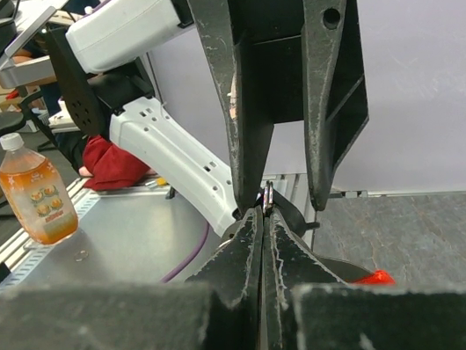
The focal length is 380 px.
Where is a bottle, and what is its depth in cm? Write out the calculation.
Position in the image: (30, 180)
Opposite edges: (7, 135), (60, 240)
Size in pixels = √((60 - 7)² + (240 - 135)²) = 118 px
Physical size ≈ 19.9 cm
Depth = focal length × physical size / size in pixels = 380 × 19.9 / 118 = 64.1 cm
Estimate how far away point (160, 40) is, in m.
0.352
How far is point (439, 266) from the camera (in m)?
0.504
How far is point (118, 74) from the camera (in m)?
0.456
